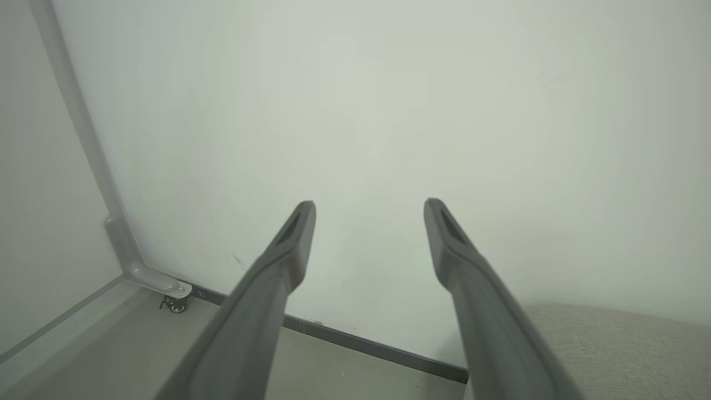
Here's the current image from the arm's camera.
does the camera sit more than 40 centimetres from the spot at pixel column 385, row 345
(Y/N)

Y

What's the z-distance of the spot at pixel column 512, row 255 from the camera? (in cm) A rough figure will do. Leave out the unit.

40

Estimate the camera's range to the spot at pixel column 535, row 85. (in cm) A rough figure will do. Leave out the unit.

30

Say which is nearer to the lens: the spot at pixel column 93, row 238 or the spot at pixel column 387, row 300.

spot at pixel column 387, row 300

